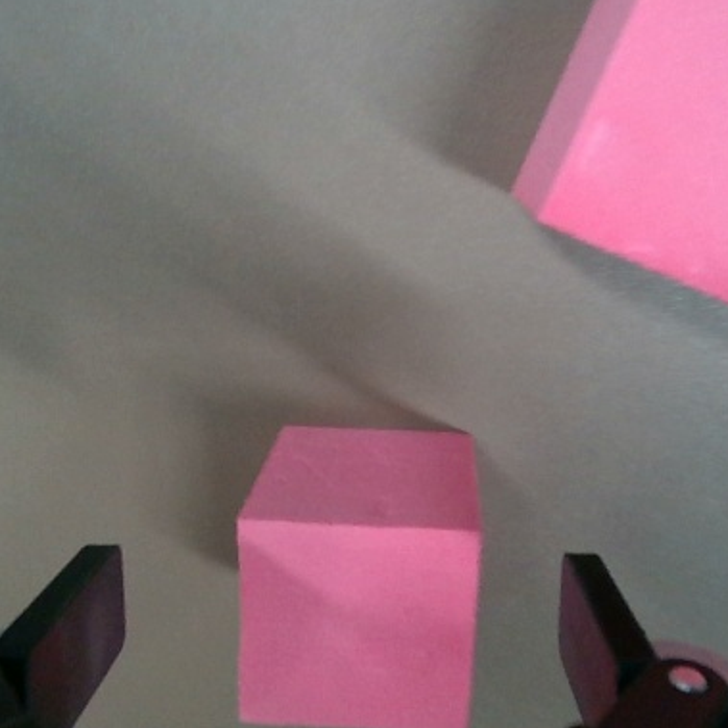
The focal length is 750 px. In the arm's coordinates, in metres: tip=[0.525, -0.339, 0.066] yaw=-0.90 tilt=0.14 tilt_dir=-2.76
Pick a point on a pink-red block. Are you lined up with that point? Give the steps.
Pink-red block: at (360, 600)
Spot straight below the gripper: (349, 552)
Offset right in the image ~ 0.002 m
Offset up in the image ~ -0.013 m
Image right, in the arm's axes = (cos(yaw), sin(yaw)) = (cos(-0.90), sin(-0.90)) = (0.622, -0.783)
Image up, in the arm's axes = (-sin(yaw), cos(yaw)) = (0.783, 0.622)
Move = offset right * image right + offset up * image up = 0.002 * (0.622, -0.783) + (-0.013) * (0.783, 0.622) = (-0.009, -0.010) m
New position = tip + move = (0.525, -0.339) + (-0.009, -0.010) = (0.516, -0.349) m
Length of the move = sqrt((-0.009)**2 + (-0.010)**2) = 0.013 m
Lined up (within 0.02 m)? 0.013 < 0.02, so yes
